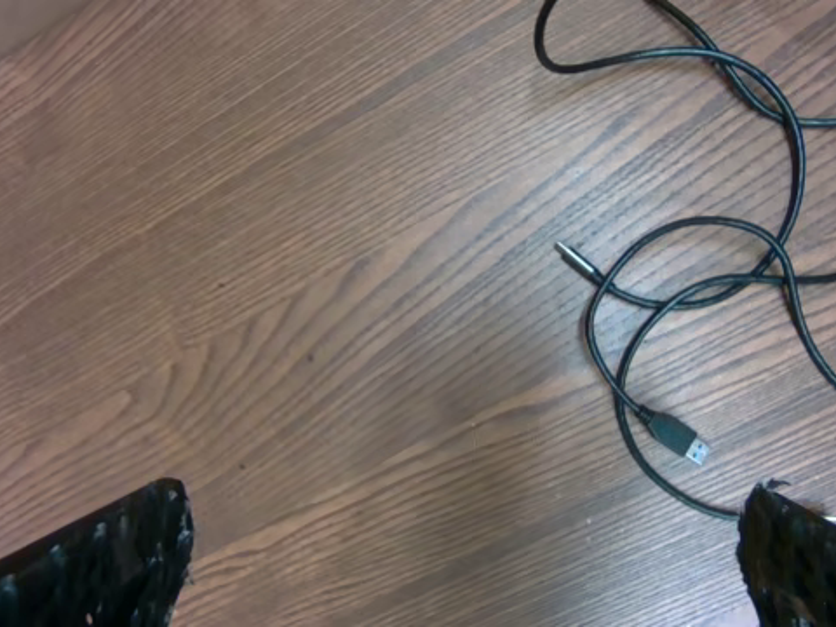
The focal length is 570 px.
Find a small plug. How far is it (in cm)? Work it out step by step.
Position in the image: (671, 432)
Edge pixels: (640, 411), (706, 456)
Span in pixels = sqrt((706 - 640)**2 + (456 - 411)**2) = 80 px
Actual span ~ 4.5 cm
Distance = focal length * actual span / span in pixels = 570 * 4.5 / 80 = 32.1 cm
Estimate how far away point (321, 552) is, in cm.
35.5
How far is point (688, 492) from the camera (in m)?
0.326
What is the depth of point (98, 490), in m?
0.379
